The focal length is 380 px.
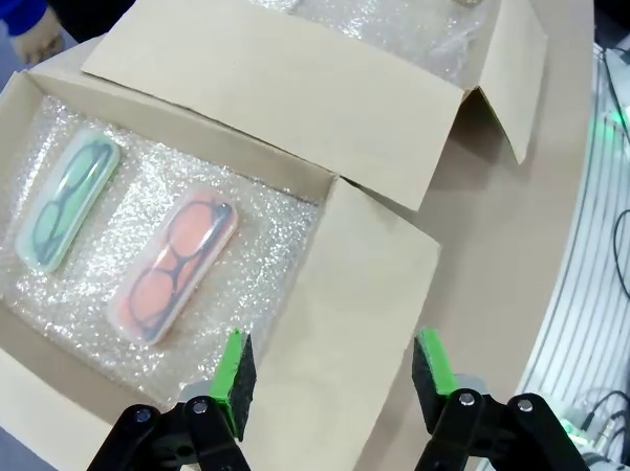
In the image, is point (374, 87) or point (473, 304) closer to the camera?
point (374, 87)

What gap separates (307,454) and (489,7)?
488 millimetres

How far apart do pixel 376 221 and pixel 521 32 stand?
295 mm

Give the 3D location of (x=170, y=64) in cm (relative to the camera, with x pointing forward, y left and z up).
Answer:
(31.8, 13.7, 16.3)

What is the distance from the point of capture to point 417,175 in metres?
0.293

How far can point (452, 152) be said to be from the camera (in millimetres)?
401

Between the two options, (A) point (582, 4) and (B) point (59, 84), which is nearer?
(B) point (59, 84)

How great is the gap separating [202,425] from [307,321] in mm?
177

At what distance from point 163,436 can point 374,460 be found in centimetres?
31.0

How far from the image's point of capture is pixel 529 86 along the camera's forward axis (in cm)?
34.7

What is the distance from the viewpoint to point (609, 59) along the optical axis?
65.0 centimetres

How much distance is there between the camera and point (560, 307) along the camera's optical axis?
0.512 m

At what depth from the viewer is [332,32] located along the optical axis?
0.990ft

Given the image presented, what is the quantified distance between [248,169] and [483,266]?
264 mm

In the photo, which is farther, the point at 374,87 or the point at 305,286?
the point at 374,87

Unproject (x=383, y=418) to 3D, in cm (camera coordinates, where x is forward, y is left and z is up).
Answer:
(34.0, -6.7, -18.0)

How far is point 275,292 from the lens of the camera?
1.179ft

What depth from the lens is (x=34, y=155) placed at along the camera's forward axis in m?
0.347

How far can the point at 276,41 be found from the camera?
0.308 meters

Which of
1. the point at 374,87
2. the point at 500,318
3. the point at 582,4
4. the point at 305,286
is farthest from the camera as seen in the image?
the point at 582,4

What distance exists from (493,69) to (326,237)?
227 millimetres

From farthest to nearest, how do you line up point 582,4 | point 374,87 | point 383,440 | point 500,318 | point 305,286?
point 582,4 > point 500,318 > point 383,440 > point 374,87 > point 305,286

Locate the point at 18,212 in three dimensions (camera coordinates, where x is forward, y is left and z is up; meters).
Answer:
(0.341, 0.340, 0.028)
